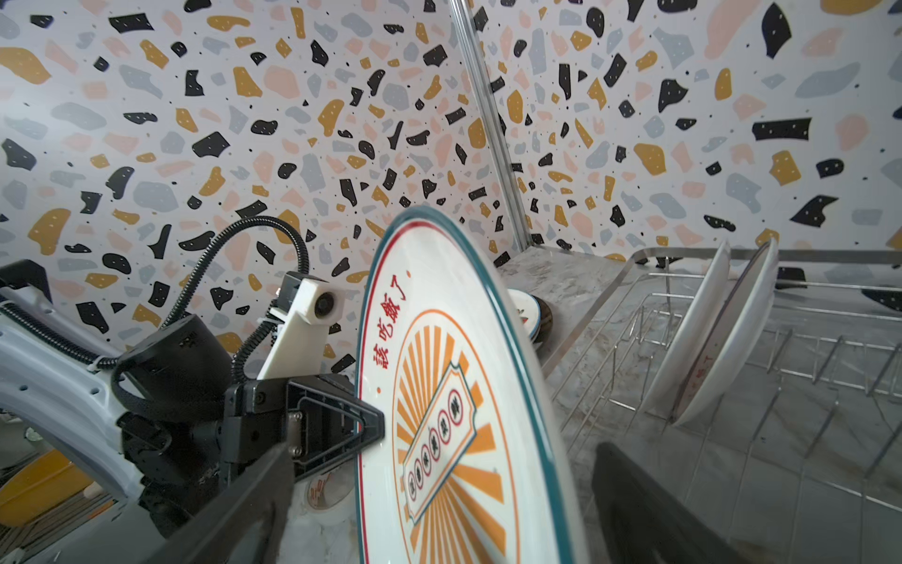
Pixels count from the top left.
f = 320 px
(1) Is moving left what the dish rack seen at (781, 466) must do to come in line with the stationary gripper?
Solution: Yes
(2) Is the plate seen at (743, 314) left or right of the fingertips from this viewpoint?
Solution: Right
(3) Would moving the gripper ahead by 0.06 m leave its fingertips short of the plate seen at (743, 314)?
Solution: Yes
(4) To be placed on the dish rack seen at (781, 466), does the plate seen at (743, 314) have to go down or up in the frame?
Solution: Down
